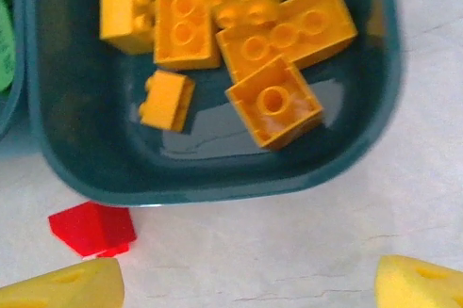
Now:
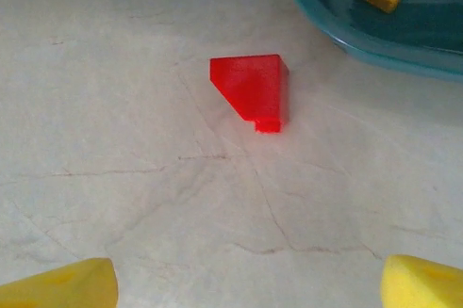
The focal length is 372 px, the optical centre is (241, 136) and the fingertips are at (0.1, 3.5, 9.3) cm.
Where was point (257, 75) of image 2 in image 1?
[85, 221]
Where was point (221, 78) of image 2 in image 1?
[60, 230]
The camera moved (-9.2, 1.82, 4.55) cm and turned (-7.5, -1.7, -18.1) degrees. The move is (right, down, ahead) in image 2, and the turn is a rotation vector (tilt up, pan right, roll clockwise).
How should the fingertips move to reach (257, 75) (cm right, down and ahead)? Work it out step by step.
Same point in image 1: (85, 221)
Lens distortion: small
Corrected for the turn = (85, 221) rotated by (7.5, 1.7, 18.1) degrees = (89, 122)
Disparity in x = 89 - 257 = -168 px
Pixels from centre = 89 - 241 = -152 px
Depth = (focal length * move right - pixels from centre * move ahead) / disparity = (372 * (-9.2) - (-152) * 4.55) / (-168) = (-3422.4 - (-691.6)) / (-168) = -2730.8 / (-168) = 16.3 cm
Right of the camera = (x - centre x) * depth / focal length = (257 - 241) * 16.3 / 372 = 0.7 cm
Down from the camera = (y - centre y) * depth / focal length = (75 - 136) * 16.3 / 372 = -2.7 cm
From the fingertips = (right, down, depth) - fingertips = (0.7, -2.7, 16.3) - (0.1, 3.5, 9.3) = (0.6, -6.2, 7.0) cm
Between the fingers? no
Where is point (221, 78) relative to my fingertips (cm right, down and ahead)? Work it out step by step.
Same point in image 1: (60, 230)
Lens distortion: small
Corrected for the turn = (60, 230) rotated by (7.5, 1.7, 18.1) degrees = (64, 123)
Disparity in x = 64 - 221 = -157 px
Pixels from centre = 64 - 241 = -177 px
Depth = (focal length * move right - pixels from centre * move ahead) / disparity = (372 * (-9.2) - (-177) * 4.55) / (-157) = (-3422.4 - (-805.35)) / (-157) = -2617.05 / (-157) = 16.7 cm
Right of the camera = (x - centre x) * depth / focal length = (221 - 241) * 16.7 / 372 = -0.9 cm
Down from the camera = (y - centre y) * depth / focal length = (78 - 136) * 16.7 / 372 = -2.6 cm
From the fingertips = (right, down, depth) - fingertips = (-0.9, -2.6, 16.7) - (0.1, 3.5, 9.3) = (-1.0, -6.1, 7.4) cm
Between the fingers? no
